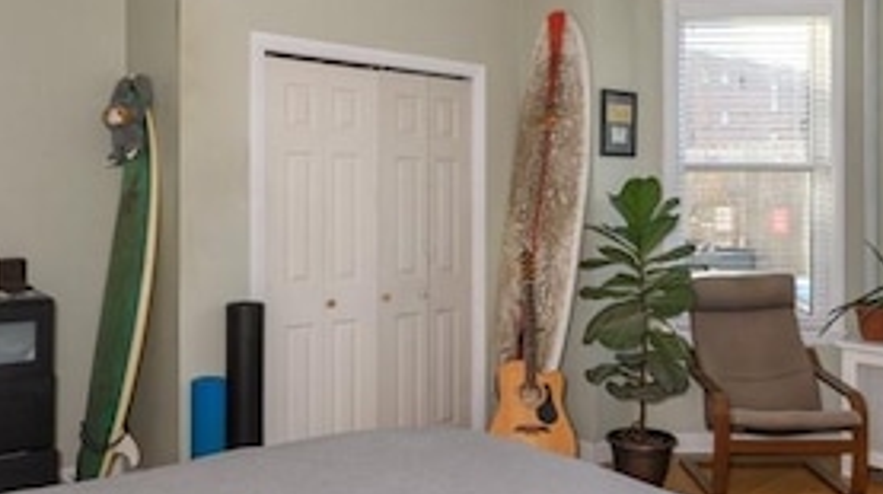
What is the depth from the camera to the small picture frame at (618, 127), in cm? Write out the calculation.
Opposite edges: (619, 89), (618, 158)
True span across the view ≈ 35.2 cm
Span in the image = √((619 − 618)² + (158 − 89)²) = 69 px
Focal length ≈ 830 px
Depth = focal length × true span / span in the image = 830 × 35.2 / 69 = 423.4 cm
